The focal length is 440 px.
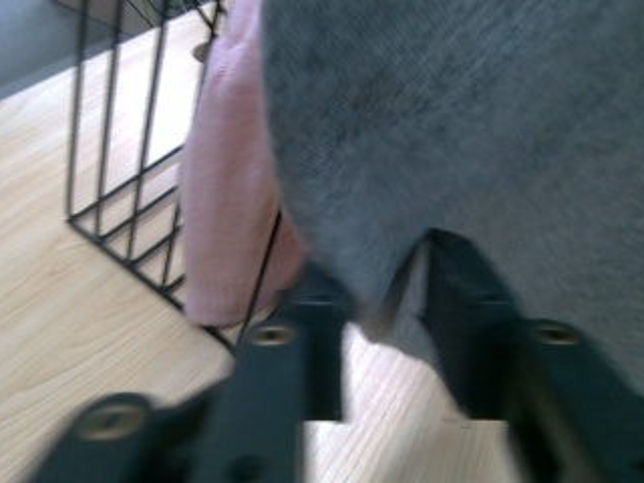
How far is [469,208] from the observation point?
0.11m

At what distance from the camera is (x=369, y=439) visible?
0.23 metres

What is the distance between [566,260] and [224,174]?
13.2cm

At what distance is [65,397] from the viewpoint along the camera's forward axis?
0.766ft

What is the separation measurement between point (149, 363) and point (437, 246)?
0.20 meters

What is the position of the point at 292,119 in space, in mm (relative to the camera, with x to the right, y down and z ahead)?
(-5, -23, 82)

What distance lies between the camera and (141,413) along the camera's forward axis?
6.2 centimetres

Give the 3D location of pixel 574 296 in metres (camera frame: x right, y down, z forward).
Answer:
(0.078, 0.017, 0.132)

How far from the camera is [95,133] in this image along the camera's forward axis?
365 millimetres

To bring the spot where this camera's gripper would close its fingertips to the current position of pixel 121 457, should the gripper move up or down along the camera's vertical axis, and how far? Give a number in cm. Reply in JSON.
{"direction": "down", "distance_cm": 1.9}

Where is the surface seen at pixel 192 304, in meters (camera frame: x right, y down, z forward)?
(-0.072, 0.036, 0.248)

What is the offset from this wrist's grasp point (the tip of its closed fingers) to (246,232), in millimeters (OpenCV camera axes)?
(-50, -12, 95)

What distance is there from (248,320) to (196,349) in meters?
0.04

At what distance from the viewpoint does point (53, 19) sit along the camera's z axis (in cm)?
161.9

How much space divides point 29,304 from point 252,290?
0.14 meters

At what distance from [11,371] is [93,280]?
6.4cm

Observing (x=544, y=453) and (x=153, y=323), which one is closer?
(x=544, y=453)

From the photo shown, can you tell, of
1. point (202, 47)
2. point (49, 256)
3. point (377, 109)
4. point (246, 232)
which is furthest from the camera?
point (202, 47)

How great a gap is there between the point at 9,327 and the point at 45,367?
0.122 feet

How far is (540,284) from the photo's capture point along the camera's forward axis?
0.13 meters

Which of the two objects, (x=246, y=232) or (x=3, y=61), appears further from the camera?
(x=3, y=61)

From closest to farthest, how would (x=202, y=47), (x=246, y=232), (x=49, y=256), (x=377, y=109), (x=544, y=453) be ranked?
(x=544, y=453) → (x=377, y=109) → (x=246, y=232) → (x=49, y=256) → (x=202, y=47)

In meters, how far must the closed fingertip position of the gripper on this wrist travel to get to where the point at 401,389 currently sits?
0.15

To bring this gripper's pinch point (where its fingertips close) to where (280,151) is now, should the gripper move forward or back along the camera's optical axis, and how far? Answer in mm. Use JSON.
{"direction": "back", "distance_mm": 28}

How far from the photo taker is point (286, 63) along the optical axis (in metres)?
0.08

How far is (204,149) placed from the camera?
0.594ft

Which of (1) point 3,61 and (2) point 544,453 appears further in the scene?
(1) point 3,61
